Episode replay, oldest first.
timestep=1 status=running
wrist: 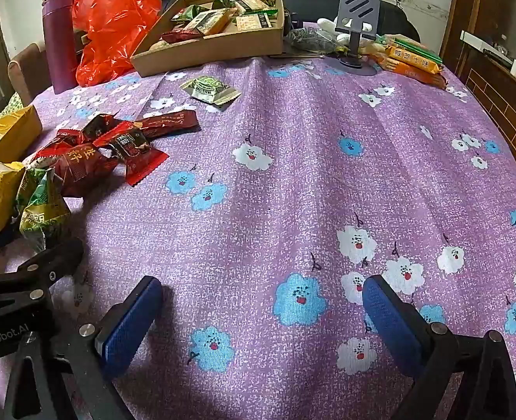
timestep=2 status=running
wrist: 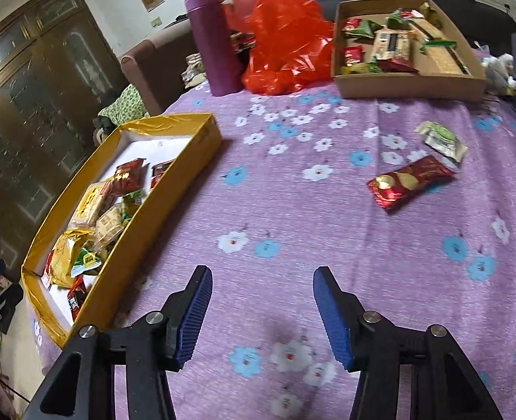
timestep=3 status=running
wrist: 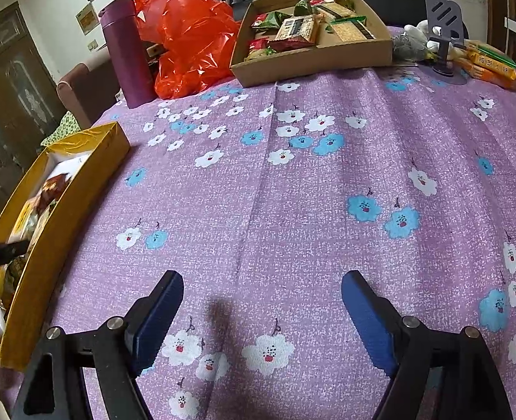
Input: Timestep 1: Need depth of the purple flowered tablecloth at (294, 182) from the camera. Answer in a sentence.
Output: In camera coordinates, the purple flowered tablecloth at (294, 182) has a depth of 0.142 metres.
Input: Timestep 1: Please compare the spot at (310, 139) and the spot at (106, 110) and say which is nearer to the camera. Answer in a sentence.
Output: Comparing the spot at (310, 139) and the spot at (106, 110), the smaller distance from the camera belongs to the spot at (310, 139).
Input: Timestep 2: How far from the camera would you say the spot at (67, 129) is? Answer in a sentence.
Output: Seen from the camera, the spot at (67, 129) lies at a depth of 2.157 metres.
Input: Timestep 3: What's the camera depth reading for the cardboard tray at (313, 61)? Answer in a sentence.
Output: The distance between the lens and the cardboard tray at (313, 61) is 0.236 metres.
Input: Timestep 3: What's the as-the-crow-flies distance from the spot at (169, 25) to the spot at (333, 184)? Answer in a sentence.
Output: The segment joining the spot at (169, 25) and the spot at (333, 184) has a length of 0.346 metres.
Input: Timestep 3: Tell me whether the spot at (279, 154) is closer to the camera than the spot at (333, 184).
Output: No.
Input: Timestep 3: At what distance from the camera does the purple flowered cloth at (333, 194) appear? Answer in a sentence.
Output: The camera is separated from the purple flowered cloth at (333, 194) by 0.155 metres.
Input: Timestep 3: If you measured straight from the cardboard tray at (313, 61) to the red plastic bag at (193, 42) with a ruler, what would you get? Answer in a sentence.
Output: distance from the cardboard tray at (313, 61) to the red plastic bag at (193, 42) is roughly 0.195 metres
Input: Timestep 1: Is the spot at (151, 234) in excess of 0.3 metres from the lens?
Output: No.
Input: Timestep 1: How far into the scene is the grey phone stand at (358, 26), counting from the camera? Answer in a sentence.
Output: The grey phone stand at (358, 26) lies at roughly 0.238 metres from the camera.
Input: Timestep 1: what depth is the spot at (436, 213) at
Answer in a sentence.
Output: Along the camera's viewing axis, the spot at (436, 213) is 0.128 metres out.
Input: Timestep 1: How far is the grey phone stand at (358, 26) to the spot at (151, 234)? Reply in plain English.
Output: Straight-line distance, the grey phone stand at (358, 26) to the spot at (151, 234): 0.351 metres.
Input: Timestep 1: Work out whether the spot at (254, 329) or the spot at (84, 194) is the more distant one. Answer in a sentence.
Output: Of the spot at (254, 329) and the spot at (84, 194), the one with the larger depth is the spot at (84, 194).
